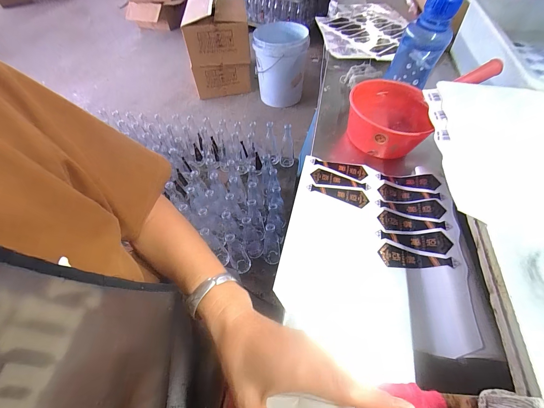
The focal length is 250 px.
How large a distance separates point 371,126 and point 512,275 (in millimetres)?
302

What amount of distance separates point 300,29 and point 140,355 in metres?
2.012

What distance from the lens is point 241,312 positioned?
23.5 cm

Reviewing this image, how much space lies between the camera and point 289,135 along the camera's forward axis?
1119 millimetres

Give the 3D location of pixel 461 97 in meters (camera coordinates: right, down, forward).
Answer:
(0.336, -0.188, 0.439)

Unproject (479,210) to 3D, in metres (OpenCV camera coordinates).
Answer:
(0.249, 0.008, 0.296)

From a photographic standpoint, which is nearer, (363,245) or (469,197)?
(469,197)

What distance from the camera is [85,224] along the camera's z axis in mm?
181

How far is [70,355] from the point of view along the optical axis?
151 mm

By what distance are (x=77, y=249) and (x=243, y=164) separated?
3.356 feet

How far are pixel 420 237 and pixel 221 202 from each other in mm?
679

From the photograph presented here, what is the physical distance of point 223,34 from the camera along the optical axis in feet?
4.866

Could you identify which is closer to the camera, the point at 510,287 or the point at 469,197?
the point at 510,287

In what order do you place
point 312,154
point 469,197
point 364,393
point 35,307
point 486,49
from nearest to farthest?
point 35,307 < point 364,393 < point 469,197 < point 312,154 < point 486,49

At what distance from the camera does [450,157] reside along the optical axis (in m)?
0.351

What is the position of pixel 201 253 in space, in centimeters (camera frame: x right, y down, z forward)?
(-8.1, 5.8, 28.6)

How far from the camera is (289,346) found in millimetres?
202

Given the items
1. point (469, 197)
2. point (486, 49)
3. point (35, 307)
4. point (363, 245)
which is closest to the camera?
point (35, 307)

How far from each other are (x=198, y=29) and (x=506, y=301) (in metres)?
1.786

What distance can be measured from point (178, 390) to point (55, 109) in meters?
0.275

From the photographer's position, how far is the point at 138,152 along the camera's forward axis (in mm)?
259

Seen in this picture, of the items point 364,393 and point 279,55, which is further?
point 279,55

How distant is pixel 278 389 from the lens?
0.187 m
